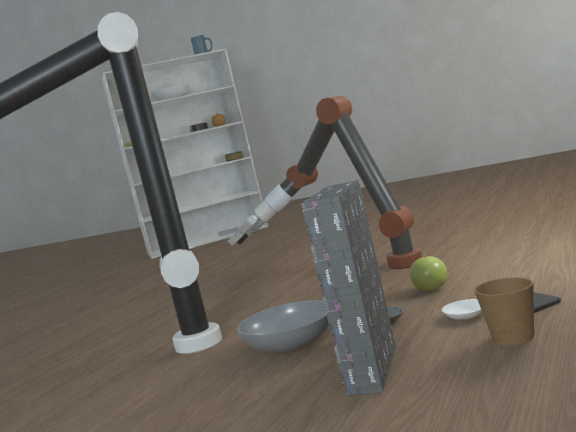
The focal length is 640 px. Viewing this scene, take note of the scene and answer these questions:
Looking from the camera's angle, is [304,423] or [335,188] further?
[335,188]

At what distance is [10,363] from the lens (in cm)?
162.3

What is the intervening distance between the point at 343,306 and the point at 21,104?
797 mm

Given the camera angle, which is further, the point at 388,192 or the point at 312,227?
the point at 388,192

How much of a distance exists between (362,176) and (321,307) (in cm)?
48.7

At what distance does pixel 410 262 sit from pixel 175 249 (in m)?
0.632

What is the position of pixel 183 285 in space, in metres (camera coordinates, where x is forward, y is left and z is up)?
(1.339, 0.218, -0.145)

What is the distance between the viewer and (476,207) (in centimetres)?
230.1

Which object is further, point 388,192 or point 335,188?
point 388,192

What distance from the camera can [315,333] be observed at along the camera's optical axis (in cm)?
118.4

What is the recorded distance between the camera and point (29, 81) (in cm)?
126.9

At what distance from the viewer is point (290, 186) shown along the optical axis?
6.327 ft

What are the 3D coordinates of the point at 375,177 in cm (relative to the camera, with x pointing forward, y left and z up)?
(166.5, -22.5, 9.9)

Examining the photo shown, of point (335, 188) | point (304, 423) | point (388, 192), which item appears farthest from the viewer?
point (388, 192)

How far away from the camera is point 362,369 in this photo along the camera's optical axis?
953mm

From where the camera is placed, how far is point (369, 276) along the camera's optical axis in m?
1.019

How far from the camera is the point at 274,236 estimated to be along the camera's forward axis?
272.2cm

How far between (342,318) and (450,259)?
30.49 inches

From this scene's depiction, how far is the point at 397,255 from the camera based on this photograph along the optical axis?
1672 mm

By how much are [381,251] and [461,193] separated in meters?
0.915

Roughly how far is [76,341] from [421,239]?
1039 mm

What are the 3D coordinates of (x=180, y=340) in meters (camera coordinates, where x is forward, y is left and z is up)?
(1.353, 0.228, -0.264)

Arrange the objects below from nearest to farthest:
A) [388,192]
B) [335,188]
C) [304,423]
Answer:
[304,423]
[335,188]
[388,192]
